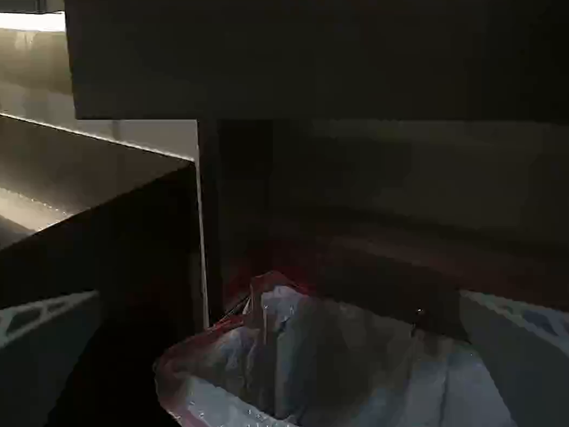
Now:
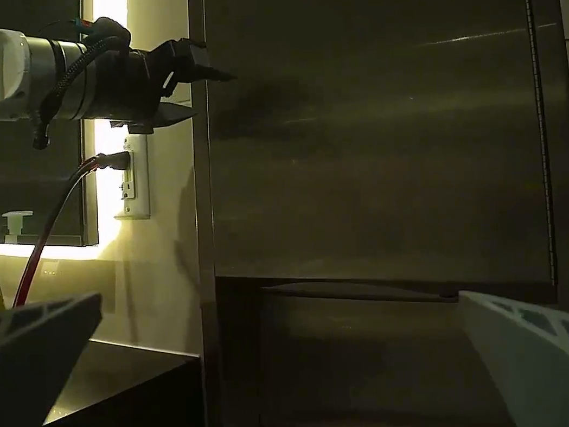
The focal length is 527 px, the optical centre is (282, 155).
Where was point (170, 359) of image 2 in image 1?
[159, 161]
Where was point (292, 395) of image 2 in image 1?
[306, 211]
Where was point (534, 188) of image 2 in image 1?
out of view
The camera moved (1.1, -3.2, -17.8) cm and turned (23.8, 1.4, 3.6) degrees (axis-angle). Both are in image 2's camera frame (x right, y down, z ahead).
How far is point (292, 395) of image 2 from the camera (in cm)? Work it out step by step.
In image 1: (306, 211)
Lens distortion: too large to triangulate
Estimated depth ≈ 67.8 cm
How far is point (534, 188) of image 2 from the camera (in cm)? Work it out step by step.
In image 1: out of view, so can't triangulate
Estimated depth ≈ 47.6 cm
